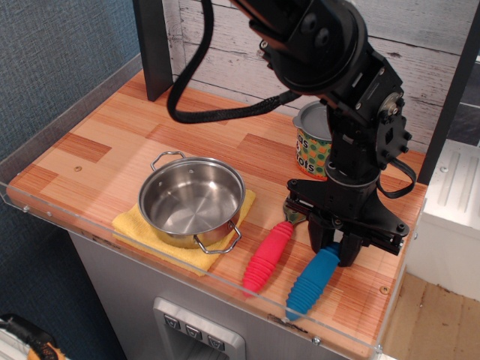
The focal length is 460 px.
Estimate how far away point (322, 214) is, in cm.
38.0
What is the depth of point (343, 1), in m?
0.223
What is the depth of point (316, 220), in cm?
37.8
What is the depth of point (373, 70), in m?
0.254
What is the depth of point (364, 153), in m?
0.305
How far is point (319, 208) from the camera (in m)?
0.381
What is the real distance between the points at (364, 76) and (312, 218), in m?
0.154
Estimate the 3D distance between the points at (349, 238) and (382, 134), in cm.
11.0
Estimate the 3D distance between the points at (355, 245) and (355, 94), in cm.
15.4
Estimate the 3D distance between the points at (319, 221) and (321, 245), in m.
0.032
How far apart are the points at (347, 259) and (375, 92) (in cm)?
17.4
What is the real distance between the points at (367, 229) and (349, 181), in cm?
6.0
